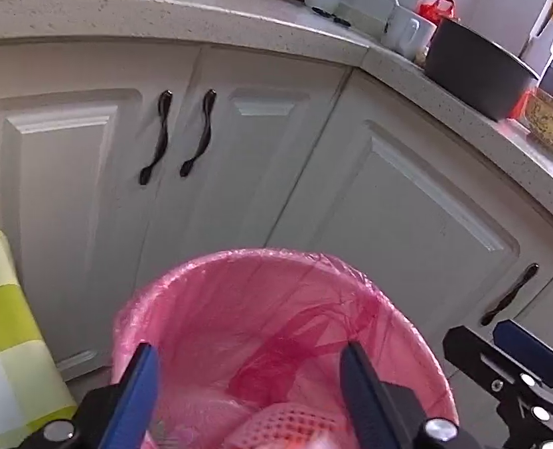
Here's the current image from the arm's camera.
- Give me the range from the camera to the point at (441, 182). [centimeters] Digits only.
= 58.1
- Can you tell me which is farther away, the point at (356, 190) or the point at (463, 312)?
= point at (356, 190)
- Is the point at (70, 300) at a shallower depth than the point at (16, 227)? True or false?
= False
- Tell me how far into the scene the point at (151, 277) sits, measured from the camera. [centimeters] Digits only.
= 65.5
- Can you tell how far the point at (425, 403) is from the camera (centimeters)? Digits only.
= 27.5
